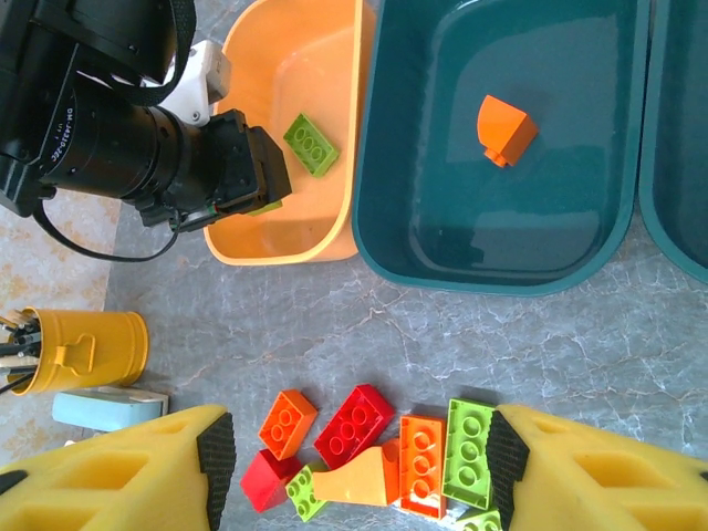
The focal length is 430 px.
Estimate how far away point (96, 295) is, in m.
0.661
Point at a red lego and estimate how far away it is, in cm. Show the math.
Pixel: (365, 414)
Edge pixels: (327, 464), (379, 395)
Apparent span = sqrt((379 - 327)^2 + (464 - 395)^2) = 86 px
Real span: about 6.8 cm
Depth = focal length * real span / apparent span = 430 * 6.8 / 86 = 34.0 cm
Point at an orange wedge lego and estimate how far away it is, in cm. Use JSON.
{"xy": [367, 481], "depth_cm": 29.8}
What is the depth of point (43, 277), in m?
0.605
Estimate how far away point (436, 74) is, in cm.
34.4
